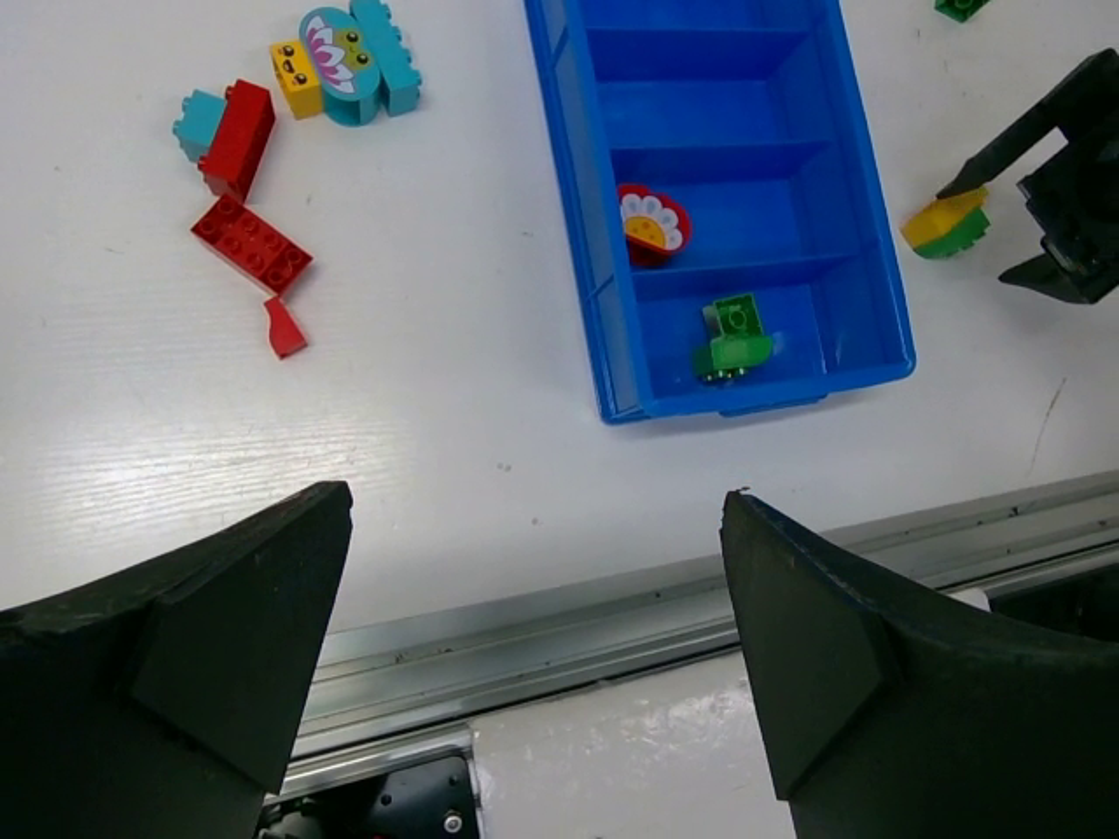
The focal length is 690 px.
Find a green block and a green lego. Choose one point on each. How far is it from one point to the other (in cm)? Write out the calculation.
Green block: pixel (969, 231), depth ≈ 52.8 cm
Green lego: pixel (740, 345), depth ≈ 46.2 cm
Difference across the image ≈ 21.9 cm
Depth difference = 52.8 − 46.2 = 6.6 cm
Total distance = √(difference across the image² + depth difference²) = √(21.9² + 6.6²) = 22.9 cm
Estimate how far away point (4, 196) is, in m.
0.393
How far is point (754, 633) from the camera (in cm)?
12.3
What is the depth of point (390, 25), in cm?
43.1
